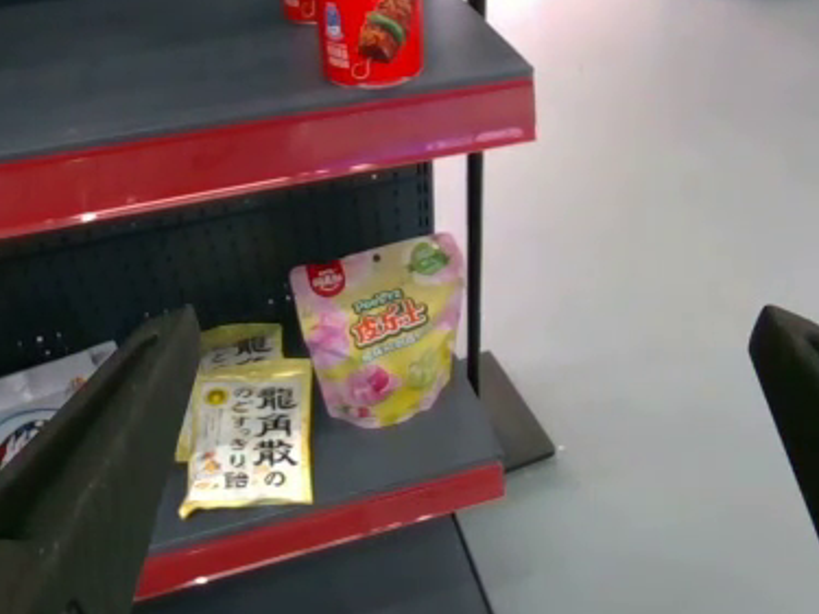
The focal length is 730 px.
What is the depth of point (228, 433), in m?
0.779
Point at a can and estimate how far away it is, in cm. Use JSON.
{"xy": [354, 49], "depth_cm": 44.2}
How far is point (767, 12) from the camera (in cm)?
307.4
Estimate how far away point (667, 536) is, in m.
1.390
